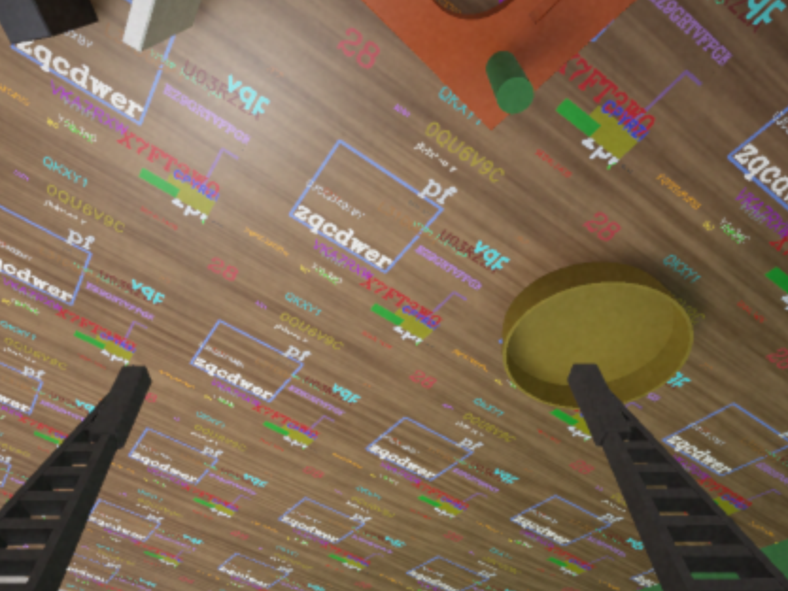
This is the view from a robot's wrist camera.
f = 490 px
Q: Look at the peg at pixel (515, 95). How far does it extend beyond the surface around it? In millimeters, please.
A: Approx. 45mm
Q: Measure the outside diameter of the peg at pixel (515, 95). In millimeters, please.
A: Approx. 14mm
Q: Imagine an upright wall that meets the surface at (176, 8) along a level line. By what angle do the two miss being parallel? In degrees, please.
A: Approx. 0 degrees
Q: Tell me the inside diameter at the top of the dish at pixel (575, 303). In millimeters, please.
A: Approx. 107mm
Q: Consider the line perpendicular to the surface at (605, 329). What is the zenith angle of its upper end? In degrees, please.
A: Approx. 0 degrees
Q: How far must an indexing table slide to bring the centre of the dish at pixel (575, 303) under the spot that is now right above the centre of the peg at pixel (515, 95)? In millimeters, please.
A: Approx. 187mm
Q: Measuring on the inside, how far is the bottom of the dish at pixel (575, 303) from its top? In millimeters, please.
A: Approx. 18mm
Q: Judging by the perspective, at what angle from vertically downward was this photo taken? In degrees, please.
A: Approx. 39 degrees
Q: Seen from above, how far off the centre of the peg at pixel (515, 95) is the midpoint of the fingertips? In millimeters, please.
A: Approx. 63mm
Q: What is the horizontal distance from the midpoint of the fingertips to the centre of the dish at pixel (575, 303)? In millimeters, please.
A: Approx. 184mm
